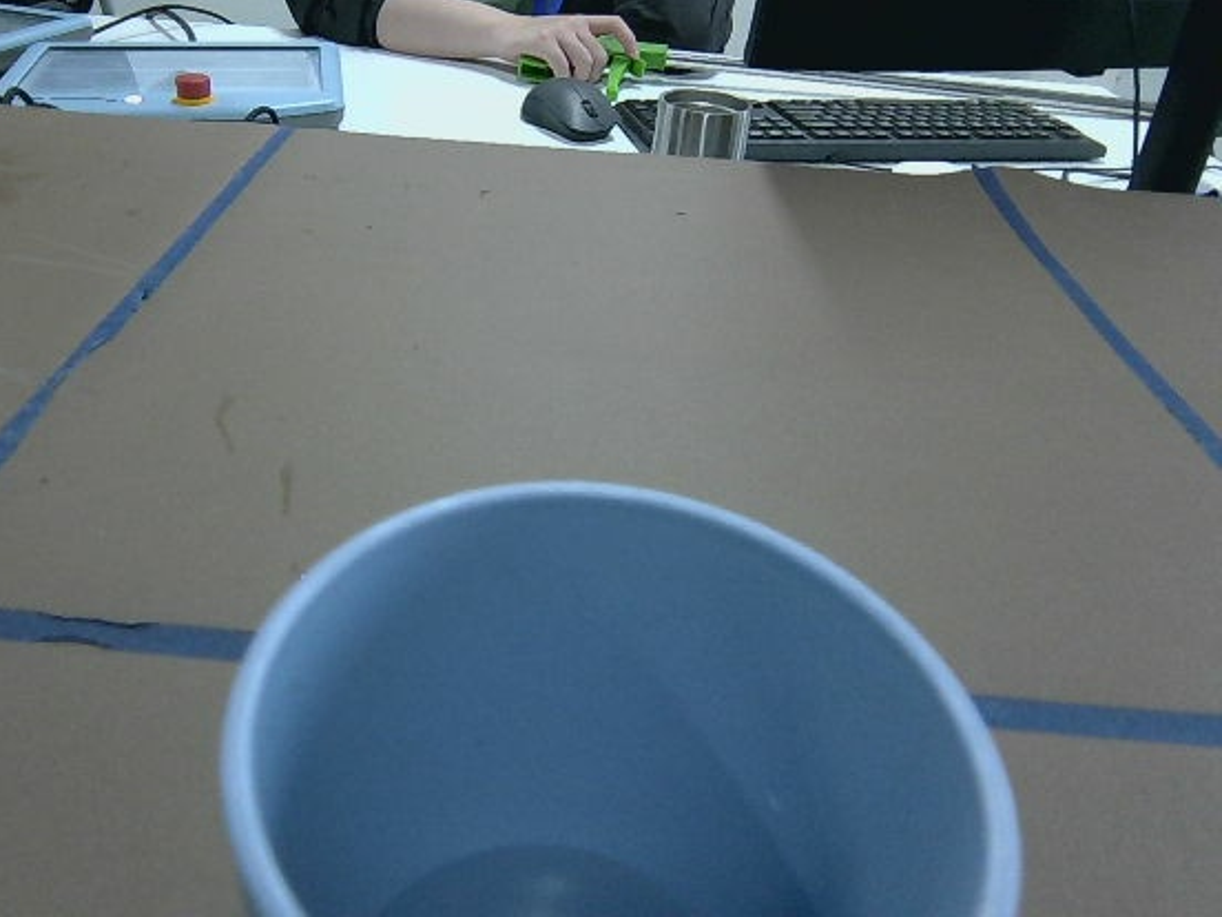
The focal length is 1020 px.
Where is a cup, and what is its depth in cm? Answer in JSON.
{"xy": [545, 696], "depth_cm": 15.1}
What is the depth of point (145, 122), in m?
0.59
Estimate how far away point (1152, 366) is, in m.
0.41
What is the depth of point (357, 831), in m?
0.14
